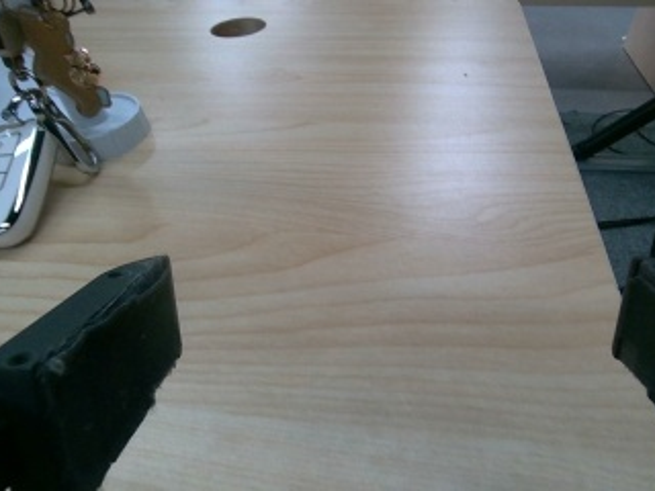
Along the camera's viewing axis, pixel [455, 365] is 15 centimeters out.
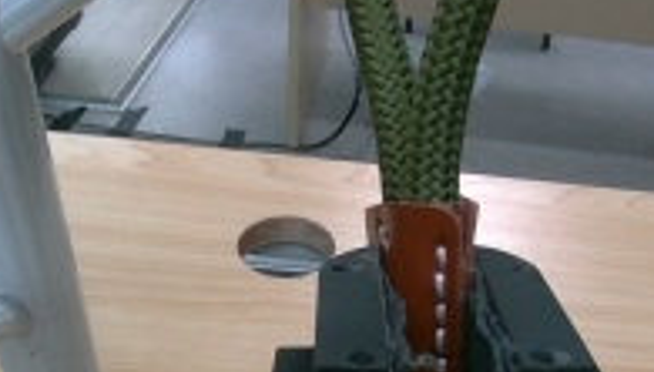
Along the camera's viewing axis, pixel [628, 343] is 33 centimeters out.
